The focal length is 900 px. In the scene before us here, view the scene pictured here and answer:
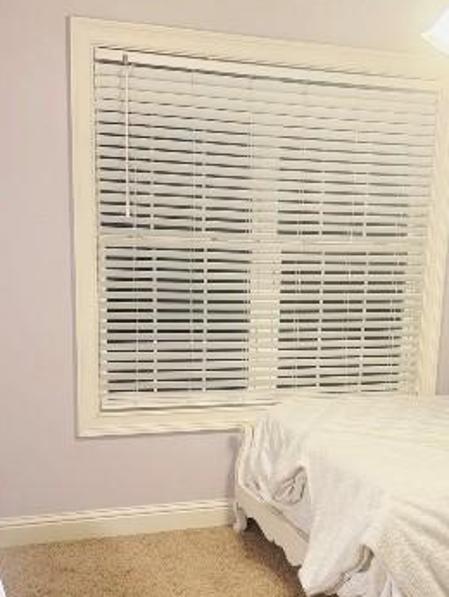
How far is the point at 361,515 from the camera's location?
107 inches

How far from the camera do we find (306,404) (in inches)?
148

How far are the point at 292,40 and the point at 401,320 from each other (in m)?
1.33

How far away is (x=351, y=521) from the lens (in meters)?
2.76

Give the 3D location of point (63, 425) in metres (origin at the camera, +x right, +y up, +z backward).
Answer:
(-0.67, -0.53, -3.75)

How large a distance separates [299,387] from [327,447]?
1.00m

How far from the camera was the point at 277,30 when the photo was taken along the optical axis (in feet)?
12.8

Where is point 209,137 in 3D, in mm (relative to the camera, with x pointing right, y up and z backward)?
(-55, 659, -3880)

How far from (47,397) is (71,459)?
11.2 inches

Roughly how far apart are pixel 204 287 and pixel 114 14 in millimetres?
1115

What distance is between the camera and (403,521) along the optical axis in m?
2.60

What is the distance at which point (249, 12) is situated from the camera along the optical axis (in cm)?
386

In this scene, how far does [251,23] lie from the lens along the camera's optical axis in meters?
3.86

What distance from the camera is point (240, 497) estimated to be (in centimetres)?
384

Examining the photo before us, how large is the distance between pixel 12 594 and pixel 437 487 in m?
1.60

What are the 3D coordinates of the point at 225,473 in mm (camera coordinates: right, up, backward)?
(3, -790, -4005)

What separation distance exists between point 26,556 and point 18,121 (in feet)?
5.59

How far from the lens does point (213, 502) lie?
398cm
